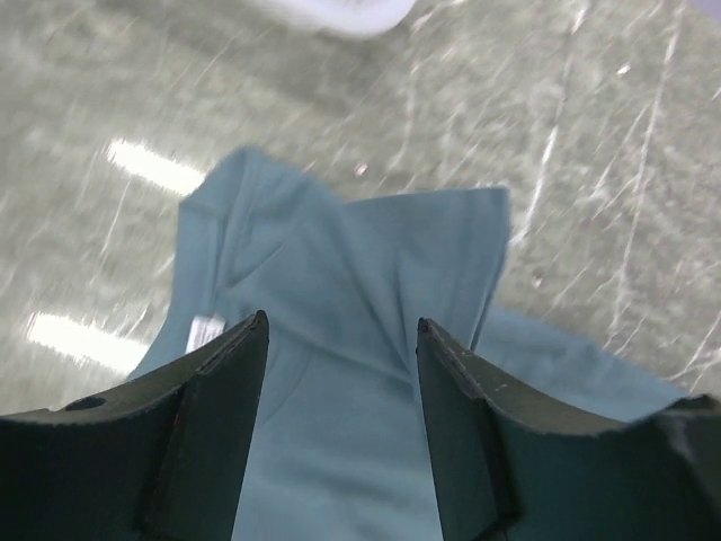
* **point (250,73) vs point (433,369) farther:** point (250,73)
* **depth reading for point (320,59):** 307 millimeters
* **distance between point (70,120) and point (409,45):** 234 millimeters
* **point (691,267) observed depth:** 416 millimeters
